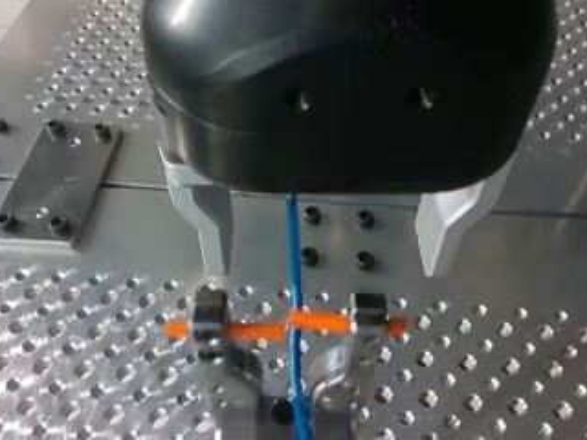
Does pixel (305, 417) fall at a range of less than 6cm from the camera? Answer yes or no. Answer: no
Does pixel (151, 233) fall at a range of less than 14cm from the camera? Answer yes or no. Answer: no
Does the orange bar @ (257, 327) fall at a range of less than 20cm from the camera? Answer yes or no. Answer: yes
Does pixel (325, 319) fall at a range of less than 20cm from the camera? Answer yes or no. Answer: yes
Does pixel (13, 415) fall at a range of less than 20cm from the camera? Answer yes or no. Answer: no
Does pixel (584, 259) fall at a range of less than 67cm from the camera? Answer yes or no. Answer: yes
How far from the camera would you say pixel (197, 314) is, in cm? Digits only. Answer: 9.0
